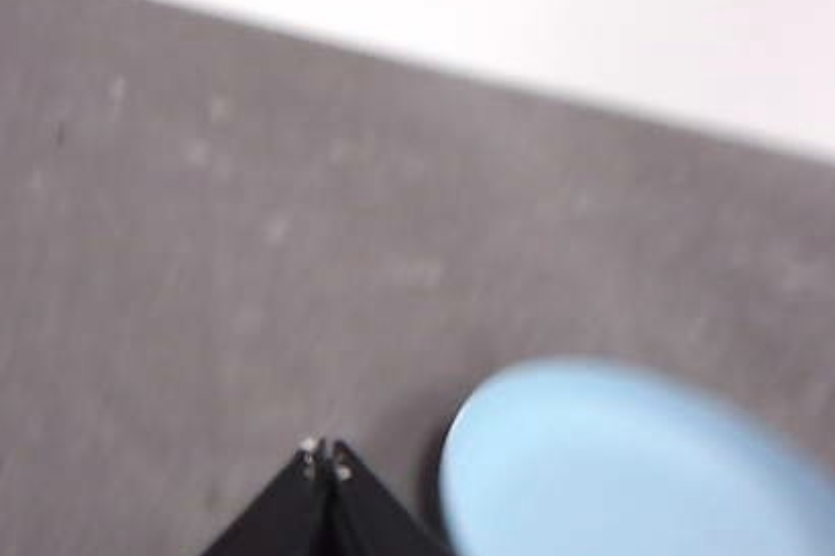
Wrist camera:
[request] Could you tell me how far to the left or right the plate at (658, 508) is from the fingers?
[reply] 0.137 meters right, roughly.
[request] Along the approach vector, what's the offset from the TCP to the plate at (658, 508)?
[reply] Around 0.211 meters to go.
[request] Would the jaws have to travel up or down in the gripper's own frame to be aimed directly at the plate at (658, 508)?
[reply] The gripper should go down.
